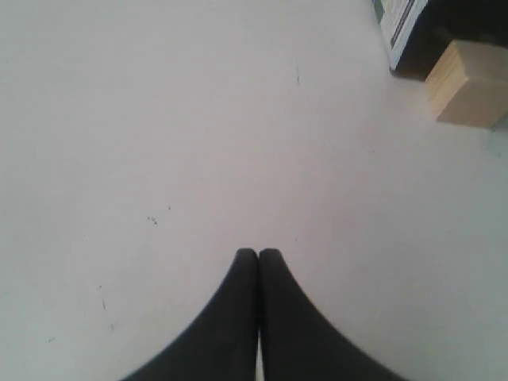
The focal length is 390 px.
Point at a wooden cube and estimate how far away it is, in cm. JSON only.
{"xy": [468, 79], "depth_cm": 36.9}
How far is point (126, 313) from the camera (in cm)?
26.0
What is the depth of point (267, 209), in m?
0.327
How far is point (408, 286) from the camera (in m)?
0.303
